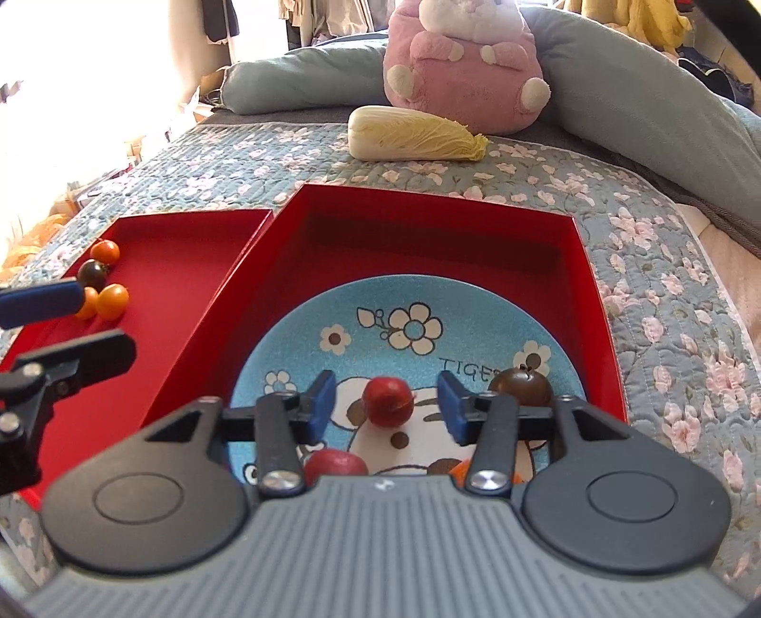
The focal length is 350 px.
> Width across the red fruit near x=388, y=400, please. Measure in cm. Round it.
3
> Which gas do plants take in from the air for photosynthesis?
Plants take in carbon dioxide for photosynthesis.
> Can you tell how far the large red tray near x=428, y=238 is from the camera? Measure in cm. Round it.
30
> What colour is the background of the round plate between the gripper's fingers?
The plate's background is light blue.
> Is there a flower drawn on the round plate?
Yes, there is a flower drawn on the plate.
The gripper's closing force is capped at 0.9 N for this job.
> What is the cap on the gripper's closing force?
The closing force is capped at 0.9 N.
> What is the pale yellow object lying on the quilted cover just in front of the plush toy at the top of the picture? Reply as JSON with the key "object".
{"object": "napa cabbage"}
